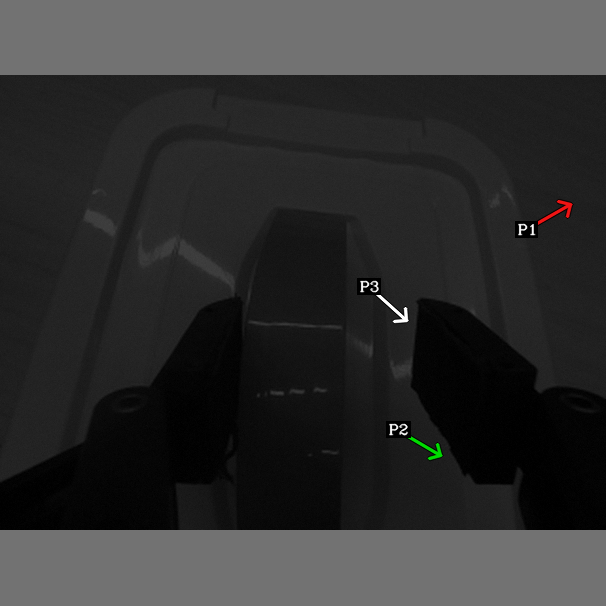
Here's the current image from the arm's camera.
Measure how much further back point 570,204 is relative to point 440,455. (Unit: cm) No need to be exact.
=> 6
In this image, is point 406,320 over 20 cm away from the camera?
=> No
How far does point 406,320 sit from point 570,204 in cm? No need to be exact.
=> 11
